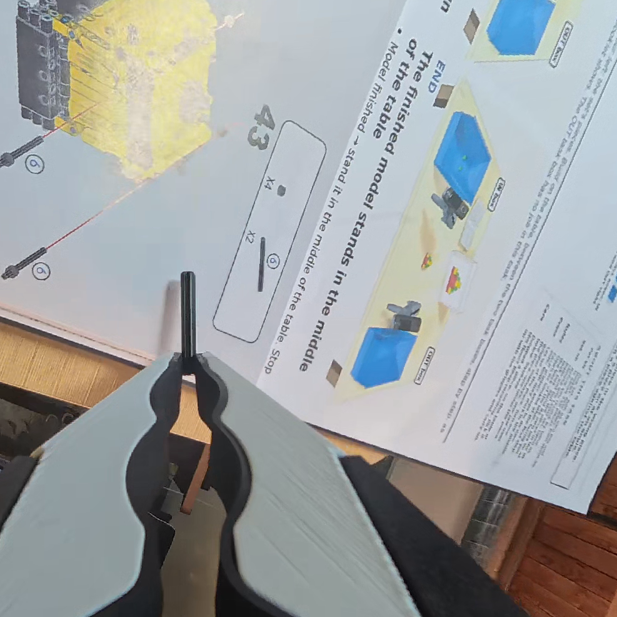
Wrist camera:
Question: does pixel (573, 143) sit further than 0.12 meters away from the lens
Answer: yes

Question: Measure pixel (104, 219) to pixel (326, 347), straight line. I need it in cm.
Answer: It's about 9.4 centimeters.

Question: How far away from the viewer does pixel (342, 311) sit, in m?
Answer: The camera is 0.200 meters from pixel (342, 311).

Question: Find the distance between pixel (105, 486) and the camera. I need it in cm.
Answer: I'd estimate 7.8 centimeters.

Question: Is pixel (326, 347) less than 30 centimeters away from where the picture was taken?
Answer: yes

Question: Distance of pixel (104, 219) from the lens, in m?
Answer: I'd estimate 0.146 meters.

